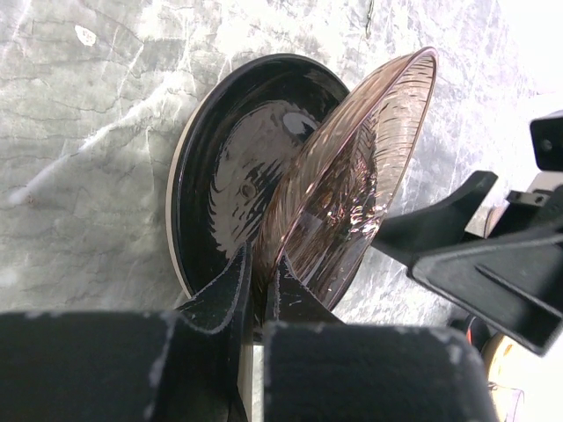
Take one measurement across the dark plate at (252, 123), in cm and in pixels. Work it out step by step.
Physical size ~ 11.1 cm
Edges: (171, 257), (300, 56)
Apparent size = sqrt((300 - 171)**2 + (257 - 56)**2) = 239 px
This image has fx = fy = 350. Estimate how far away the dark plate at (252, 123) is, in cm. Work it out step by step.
Depth = focal length * physical size / apparent size = 350 * 11.1 / 239 = 16.3 cm
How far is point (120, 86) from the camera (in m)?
0.14
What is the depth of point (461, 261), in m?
0.18
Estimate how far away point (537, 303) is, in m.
0.18
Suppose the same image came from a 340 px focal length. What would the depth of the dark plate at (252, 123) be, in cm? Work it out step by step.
Depth = focal length * physical size / apparent size = 340 * 11.1 / 239 = 15.8 cm
